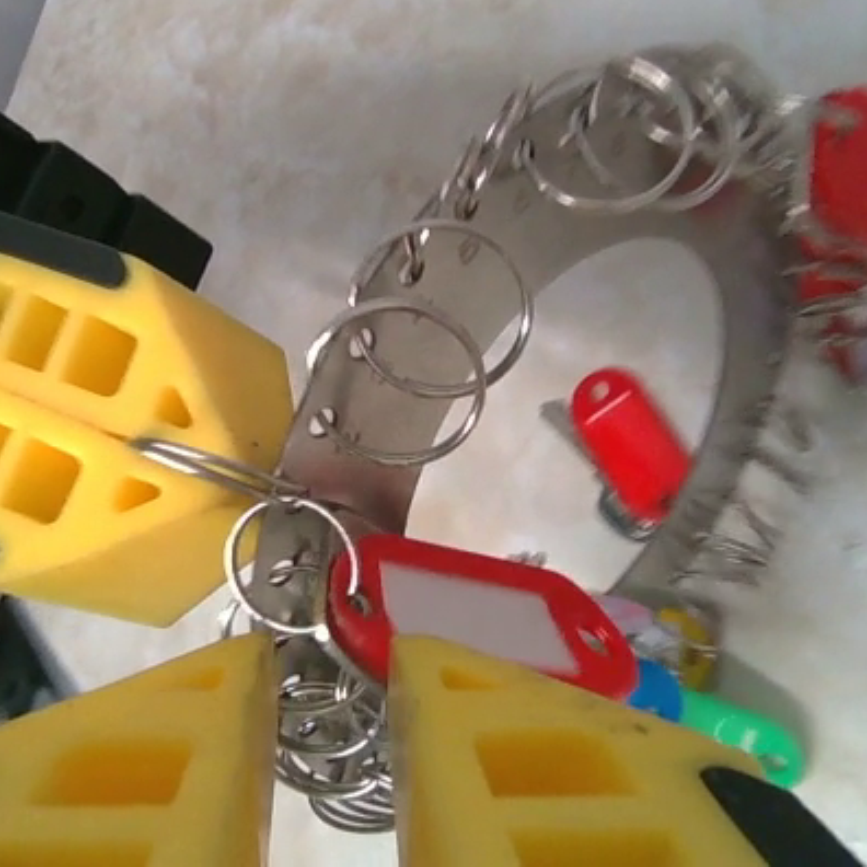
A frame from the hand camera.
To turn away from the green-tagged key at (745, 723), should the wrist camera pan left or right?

left

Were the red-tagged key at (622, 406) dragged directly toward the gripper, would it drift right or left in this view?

left

